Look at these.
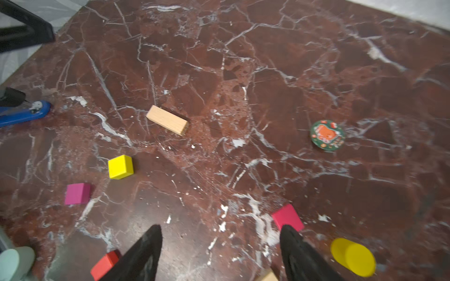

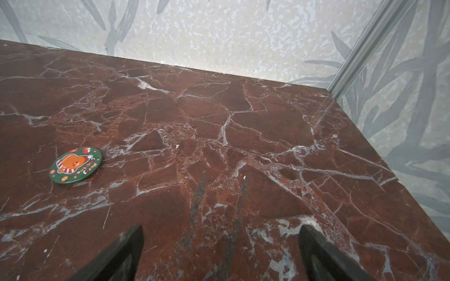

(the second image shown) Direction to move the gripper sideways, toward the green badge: left.
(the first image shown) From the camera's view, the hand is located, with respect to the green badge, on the left.
